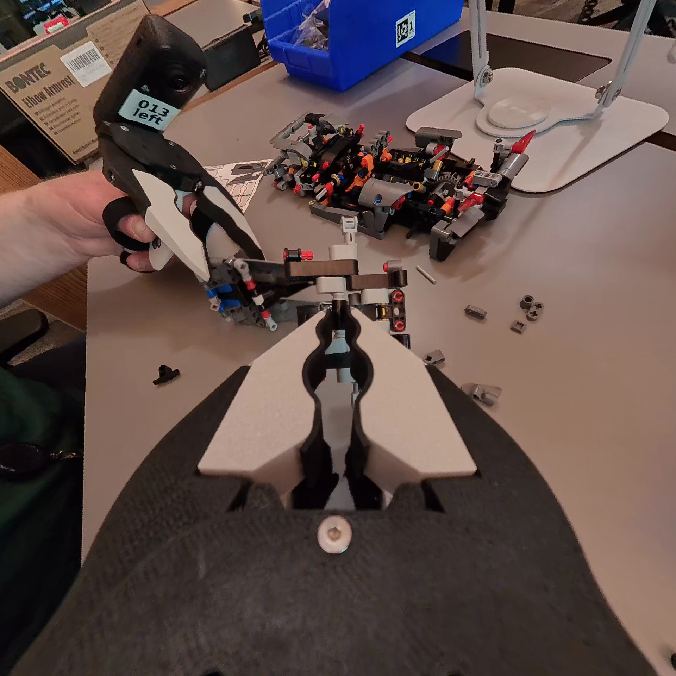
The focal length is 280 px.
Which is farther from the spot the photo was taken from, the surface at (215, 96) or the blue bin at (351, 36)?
The surface at (215, 96).
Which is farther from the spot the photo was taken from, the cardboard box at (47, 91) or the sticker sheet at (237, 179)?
The cardboard box.
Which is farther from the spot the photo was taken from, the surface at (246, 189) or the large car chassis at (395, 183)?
The surface at (246, 189).
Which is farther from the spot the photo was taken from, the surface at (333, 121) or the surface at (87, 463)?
The surface at (333, 121).
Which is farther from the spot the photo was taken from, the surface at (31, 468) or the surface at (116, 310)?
The surface at (116, 310).
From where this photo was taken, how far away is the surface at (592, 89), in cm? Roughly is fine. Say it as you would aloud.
Thirty-one centimetres.
